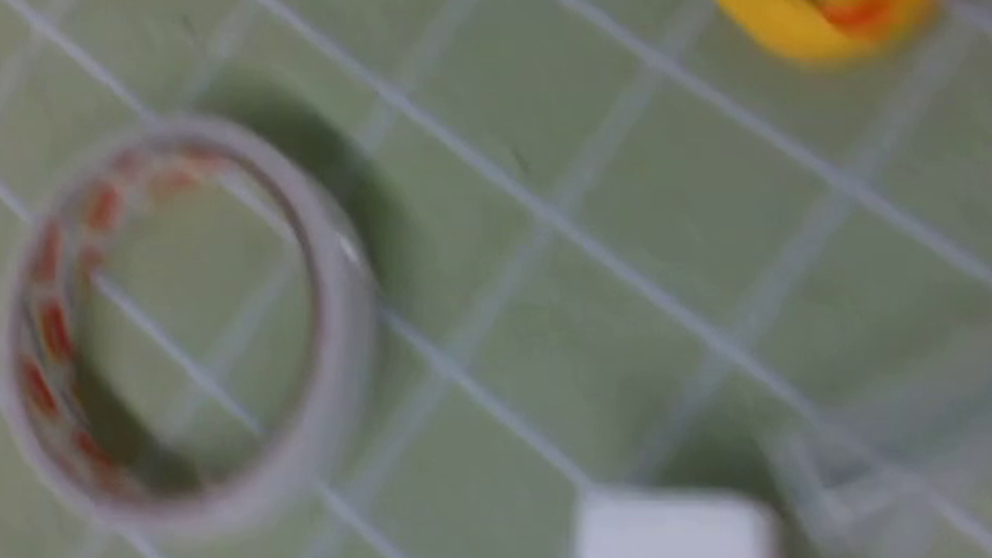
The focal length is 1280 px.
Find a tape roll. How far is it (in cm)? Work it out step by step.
Pixel: (156, 162)
Edges: (74, 508), (300, 170)
Size in pixels = sqrt((300 - 74)^2 + (508 - 170)^2) = 407 px
Real size: about 10.8 cm
Depth = focal length * real size / size in pixels = 1280 * 10.8 / 407 = 34.0 cm
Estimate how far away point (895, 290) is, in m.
0.26
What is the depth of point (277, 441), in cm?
31.1
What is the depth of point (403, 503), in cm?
29.3
